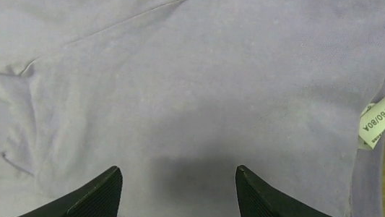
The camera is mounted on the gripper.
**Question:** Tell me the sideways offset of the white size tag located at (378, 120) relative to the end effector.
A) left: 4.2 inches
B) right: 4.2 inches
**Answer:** B

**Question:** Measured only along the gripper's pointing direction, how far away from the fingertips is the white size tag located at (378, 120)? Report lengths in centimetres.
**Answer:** 2.1 centimetres.

